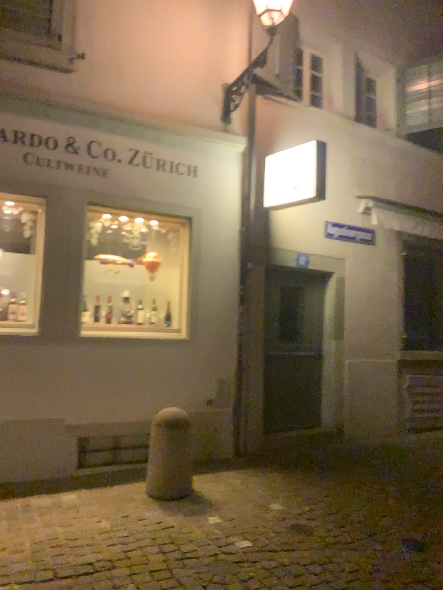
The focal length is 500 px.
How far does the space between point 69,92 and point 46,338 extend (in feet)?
7.41

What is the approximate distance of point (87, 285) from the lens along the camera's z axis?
4.80 meters

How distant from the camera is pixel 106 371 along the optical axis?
15.3ft

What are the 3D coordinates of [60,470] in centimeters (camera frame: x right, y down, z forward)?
(-144, 163, 443)

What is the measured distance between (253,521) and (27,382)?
2239mm

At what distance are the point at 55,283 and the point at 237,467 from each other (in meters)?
2.49

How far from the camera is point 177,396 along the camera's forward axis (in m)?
4.95

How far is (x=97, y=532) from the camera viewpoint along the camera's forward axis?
335cm

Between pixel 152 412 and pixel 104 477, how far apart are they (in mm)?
727

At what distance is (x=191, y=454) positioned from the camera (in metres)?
4.88

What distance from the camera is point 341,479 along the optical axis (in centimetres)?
461

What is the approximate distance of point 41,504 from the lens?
147 inches

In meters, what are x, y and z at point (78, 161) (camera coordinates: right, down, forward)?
(-1.33, -1.19, 4.64)

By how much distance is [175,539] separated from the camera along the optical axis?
3.31 metres

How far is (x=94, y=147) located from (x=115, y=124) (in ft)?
1.09

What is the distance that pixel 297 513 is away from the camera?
12.5 feet

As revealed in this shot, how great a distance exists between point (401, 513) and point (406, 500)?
1.00ft

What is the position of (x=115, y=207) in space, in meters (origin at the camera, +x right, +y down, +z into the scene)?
(-1.02, -0.79, 4.81)
